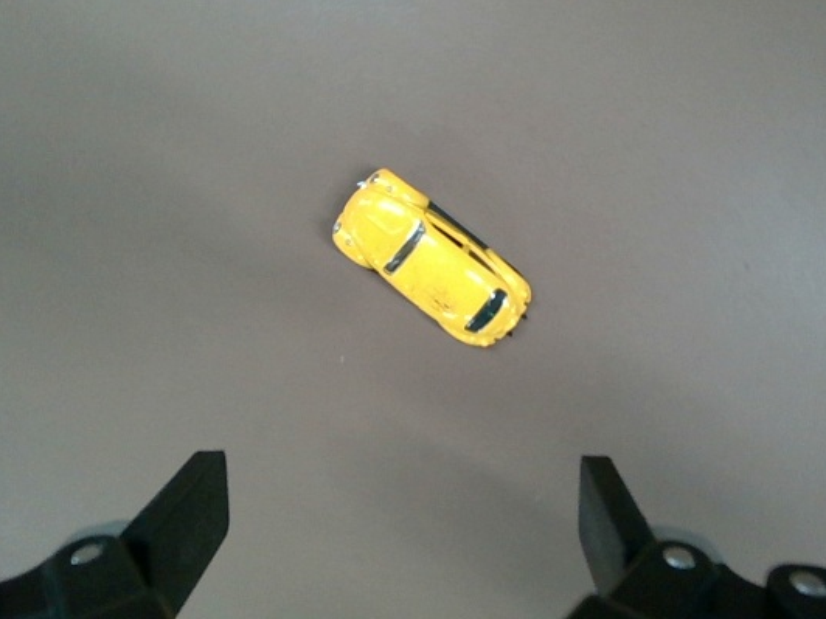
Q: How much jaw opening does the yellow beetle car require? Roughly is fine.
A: 4 centimeters
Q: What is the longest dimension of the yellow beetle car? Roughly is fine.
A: 11 centimeters
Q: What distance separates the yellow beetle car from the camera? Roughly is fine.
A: 29 centimeters
